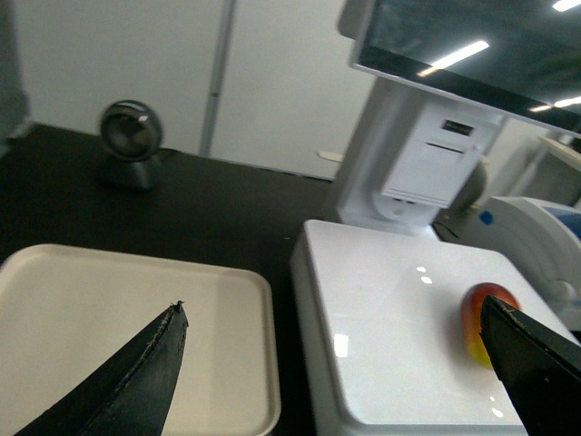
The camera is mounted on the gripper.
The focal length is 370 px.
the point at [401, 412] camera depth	315 millimeters
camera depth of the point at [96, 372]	73 millimeters
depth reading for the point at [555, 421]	76 millimeters
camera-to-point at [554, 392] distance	76 millimeters
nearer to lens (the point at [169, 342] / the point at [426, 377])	the point at [169, 342]
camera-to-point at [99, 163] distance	622 millimeters
